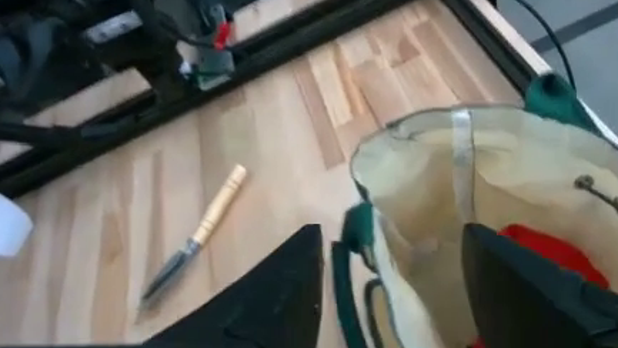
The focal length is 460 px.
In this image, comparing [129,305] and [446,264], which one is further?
[129,305]

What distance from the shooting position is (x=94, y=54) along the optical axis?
414mm

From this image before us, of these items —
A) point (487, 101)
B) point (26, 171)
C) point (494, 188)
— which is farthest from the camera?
point (26, 171)

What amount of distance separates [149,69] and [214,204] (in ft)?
0.713

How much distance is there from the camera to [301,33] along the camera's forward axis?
623mm

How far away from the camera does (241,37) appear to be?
2.308 ft

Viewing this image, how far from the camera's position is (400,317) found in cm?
22.1

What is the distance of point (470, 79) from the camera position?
474mm

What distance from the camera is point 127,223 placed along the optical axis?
1.871 feet

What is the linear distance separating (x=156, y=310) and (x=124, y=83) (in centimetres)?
41.0

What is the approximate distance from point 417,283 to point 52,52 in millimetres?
338

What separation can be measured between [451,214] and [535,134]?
9.0 cm

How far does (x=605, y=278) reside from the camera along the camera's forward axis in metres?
0.244

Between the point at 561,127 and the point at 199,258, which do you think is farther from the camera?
the point at 199,258

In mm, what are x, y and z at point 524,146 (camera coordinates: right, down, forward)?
(125, -16, 257)

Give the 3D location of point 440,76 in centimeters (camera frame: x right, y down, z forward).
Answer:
(14.5, -10.7, 49.6)

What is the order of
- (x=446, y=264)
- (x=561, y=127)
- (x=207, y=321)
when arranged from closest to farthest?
(x=207, y=321) < (x=561, y=127) < (x=446, y=264)

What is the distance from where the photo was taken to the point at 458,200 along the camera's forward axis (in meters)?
0.310

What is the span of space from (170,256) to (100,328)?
96 mm

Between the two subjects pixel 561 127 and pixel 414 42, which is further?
pixel 414 42

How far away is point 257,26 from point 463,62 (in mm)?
337

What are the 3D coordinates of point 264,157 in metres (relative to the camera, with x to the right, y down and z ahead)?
(-0.048, -0.019, 0.537)

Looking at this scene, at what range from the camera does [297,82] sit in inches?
23.35
